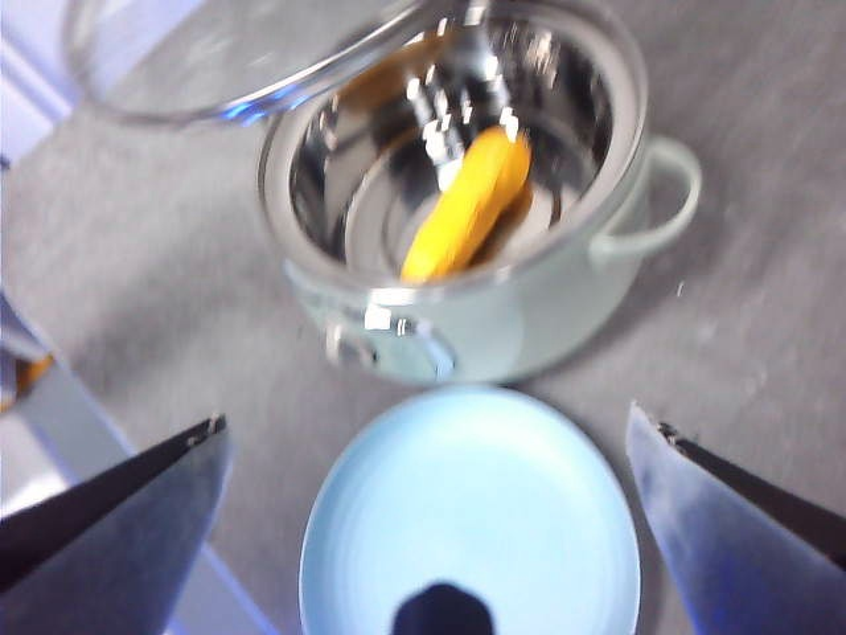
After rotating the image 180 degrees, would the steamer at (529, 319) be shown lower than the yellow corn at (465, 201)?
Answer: no
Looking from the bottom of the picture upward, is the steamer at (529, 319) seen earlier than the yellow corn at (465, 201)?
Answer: yes
